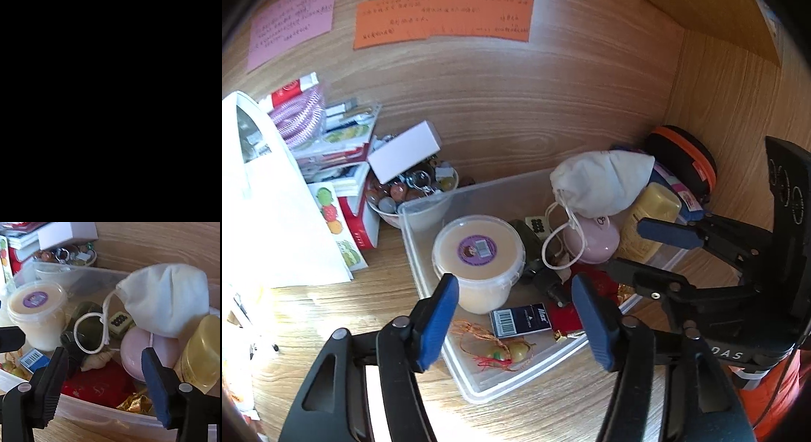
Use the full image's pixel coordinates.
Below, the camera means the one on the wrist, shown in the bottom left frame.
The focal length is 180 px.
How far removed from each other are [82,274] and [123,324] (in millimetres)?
79

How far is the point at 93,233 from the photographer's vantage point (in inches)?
10.02

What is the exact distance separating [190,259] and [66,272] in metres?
0.178

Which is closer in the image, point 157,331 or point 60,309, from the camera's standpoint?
point 157,331

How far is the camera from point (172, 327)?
0.125 m

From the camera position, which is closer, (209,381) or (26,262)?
(209,381)

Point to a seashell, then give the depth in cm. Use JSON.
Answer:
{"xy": [99, 361], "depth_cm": 17.6}

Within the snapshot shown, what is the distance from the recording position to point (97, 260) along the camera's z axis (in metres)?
0.297

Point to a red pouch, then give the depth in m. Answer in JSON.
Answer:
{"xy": [101, 384], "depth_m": 0.160}

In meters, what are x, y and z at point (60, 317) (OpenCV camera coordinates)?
(-0.048, -0.013, 0.174)

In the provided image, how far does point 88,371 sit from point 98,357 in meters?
0.017

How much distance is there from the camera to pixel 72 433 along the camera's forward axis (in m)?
0.147

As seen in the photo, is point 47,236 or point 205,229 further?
point 47,236

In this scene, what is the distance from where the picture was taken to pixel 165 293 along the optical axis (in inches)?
4.86

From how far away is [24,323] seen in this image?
15.8cm

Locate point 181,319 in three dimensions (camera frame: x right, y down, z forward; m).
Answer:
(0.048, -0.007, 0.117)

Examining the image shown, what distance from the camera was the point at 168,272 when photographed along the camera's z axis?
0.124m

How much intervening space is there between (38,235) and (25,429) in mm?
269

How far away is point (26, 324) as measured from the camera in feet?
0.522
